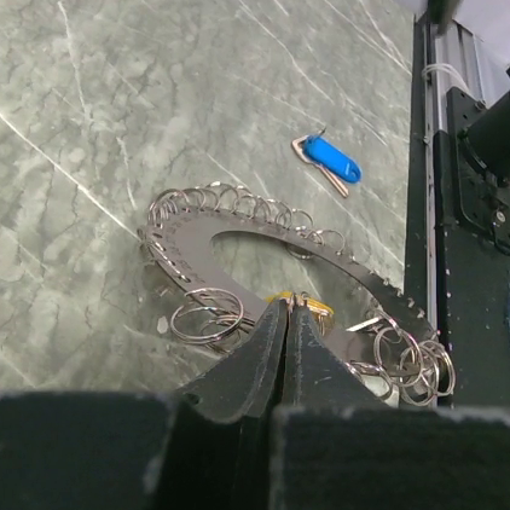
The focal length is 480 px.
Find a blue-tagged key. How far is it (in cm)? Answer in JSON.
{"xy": [318, 150], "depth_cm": 33.0}
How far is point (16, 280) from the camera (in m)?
0.191
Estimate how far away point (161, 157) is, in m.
0.262
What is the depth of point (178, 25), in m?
0.329
